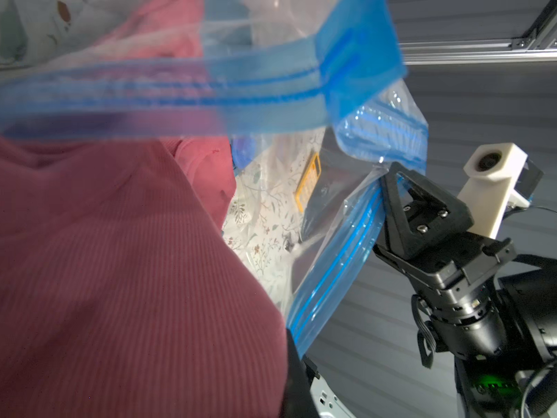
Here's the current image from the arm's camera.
Work out how far the spot at (292, 371) is from the camera's viewpoint. Answer in cm. A rough figure will do. Reply in plain English. The spot at (292, 371) sits 7 cm from the camera.
Looking at this photo, what's the depth of the spot at (487, 292), in cm? A rough figure will do. Reply in plain English. Measured from the camera, the spot at (487, 292) is 21 cm away.
What is the depth value of the spot at (55, 24), in cm? A rough figure will do. Reply in plain English. In this image, the depth of the spot at (55, 24) is roughly 14 cm.
Tell me how far into the scene the spot at (487, 80) sits, measured from the camera. Answer in cm. A rough figure will do. Reply in plain English. Measured from the camera, the spot at (487, 80) is 61 cm away.
